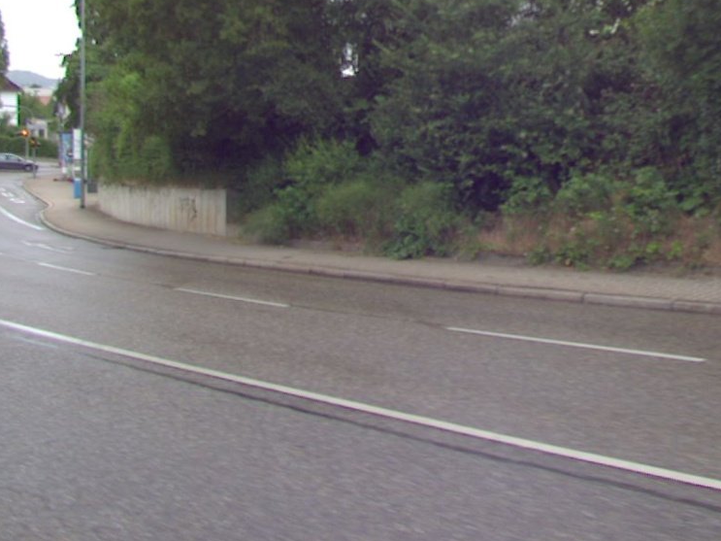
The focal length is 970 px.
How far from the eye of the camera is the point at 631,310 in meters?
12.2

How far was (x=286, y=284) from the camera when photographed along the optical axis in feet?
54.6

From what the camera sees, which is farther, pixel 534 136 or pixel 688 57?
pixel 534 136

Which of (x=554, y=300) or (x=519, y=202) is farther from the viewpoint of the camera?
(x=519, y=202)

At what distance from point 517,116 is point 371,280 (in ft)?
12.5

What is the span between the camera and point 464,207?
18.1 meters

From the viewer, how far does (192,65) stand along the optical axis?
2172cm

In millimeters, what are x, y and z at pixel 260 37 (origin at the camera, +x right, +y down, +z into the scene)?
(-2159, -4944, 21009)

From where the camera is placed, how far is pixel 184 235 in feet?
91.4

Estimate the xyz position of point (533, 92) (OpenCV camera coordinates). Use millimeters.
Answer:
(3230, -3211, 17654)

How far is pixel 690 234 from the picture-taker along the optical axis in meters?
13.9

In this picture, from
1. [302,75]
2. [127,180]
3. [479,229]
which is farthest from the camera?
[127,180]

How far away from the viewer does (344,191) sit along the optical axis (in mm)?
19912

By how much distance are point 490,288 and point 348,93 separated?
28.8 ft

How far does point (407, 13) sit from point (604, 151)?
4485 millimetres

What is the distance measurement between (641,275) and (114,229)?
899 inches

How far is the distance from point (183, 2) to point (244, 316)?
10.6 m

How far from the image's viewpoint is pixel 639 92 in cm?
1697

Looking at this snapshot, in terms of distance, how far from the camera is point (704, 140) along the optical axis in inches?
549

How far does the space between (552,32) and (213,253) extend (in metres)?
10.2

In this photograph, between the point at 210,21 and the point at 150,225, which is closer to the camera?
the point at 210,21

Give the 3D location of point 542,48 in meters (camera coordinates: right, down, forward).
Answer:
(3.30, -3.89, 17.02)

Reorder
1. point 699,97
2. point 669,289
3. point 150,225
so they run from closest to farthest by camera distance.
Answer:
point 669,289
point 699,97
point 150,225
